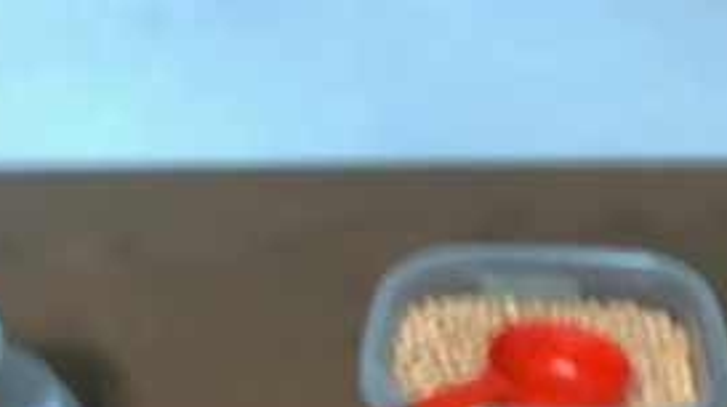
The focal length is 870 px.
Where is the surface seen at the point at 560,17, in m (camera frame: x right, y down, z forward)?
(0.133, -0.124, 0.578)

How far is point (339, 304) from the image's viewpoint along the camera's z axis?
51.4 cm

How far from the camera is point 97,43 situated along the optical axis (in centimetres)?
63.3

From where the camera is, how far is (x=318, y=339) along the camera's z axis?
48.8 centimetres

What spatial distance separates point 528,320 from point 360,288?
157 mm

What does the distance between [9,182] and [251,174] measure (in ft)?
0.585

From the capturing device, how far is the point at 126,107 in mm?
658

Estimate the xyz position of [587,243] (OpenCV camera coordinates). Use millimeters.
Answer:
(144, 25, 541)

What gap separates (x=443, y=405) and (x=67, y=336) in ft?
0.886

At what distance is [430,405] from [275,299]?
8.26 inches

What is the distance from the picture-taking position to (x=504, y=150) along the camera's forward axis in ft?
2.094

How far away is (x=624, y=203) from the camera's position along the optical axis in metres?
0.576

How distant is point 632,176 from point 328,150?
223 mm

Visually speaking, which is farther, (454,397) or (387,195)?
(387,195)

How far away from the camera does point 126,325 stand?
0.516 m

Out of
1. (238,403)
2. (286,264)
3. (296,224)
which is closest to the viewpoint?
(238,403)

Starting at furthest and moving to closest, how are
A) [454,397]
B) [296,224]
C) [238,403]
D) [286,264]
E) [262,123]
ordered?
1. [262,123]
2. [296,224]
3. [286,264]
4. [238,403]
5. [454,397]

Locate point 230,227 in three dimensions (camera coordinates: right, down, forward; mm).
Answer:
(-87, 17, 595)

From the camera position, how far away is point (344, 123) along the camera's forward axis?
25.29 inches

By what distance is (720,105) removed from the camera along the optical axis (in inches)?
23.50

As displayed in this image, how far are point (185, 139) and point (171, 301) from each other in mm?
173

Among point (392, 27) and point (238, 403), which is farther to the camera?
point (392, 27)

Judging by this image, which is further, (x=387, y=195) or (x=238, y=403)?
(x=387, y=195)
